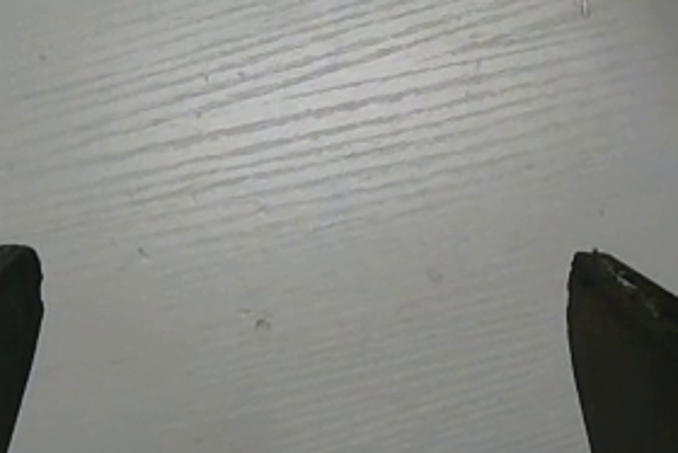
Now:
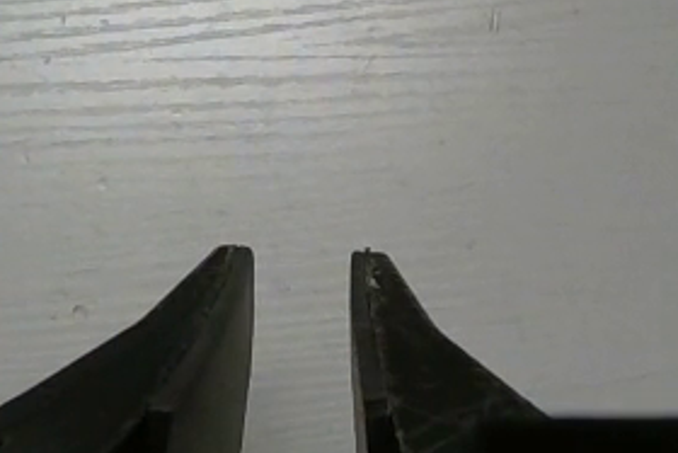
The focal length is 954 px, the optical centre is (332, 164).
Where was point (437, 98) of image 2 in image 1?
[544, 85]
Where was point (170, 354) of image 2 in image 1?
on the gripper
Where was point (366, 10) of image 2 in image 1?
[466, 20]
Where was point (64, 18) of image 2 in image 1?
[207, 77]
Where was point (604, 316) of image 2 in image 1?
out of view
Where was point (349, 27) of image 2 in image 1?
[453, 38]
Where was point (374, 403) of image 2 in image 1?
on the gripper
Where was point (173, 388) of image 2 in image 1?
on the gripper
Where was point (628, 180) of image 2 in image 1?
out of view
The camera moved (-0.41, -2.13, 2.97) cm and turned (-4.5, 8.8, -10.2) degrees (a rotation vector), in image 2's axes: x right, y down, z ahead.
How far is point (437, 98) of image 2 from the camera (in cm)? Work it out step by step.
Match in image 1: (544, 85)
Lens distortion: small
Corrected for the turn = (544, 85) rotated by (4.5, -8.8, 10.2) degrees = (413, 37)
Parallax in y = 37 - 98 = -61 px
Pixels from centre = 37 - 164 = -127 px
Depth = (focal length × move down - pixels from centre × move ahead) / parallax = (954 × (-2.13) - (-127) × 2.97) / (-61) = (-2032.02 - (-377.19)) / (-61) = -1654.83 / (-61) = 27.1 cm
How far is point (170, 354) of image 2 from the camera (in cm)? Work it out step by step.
Match in image 1: it moves with the camera, so can't triangulate
Depth ≈ 9.9 cm
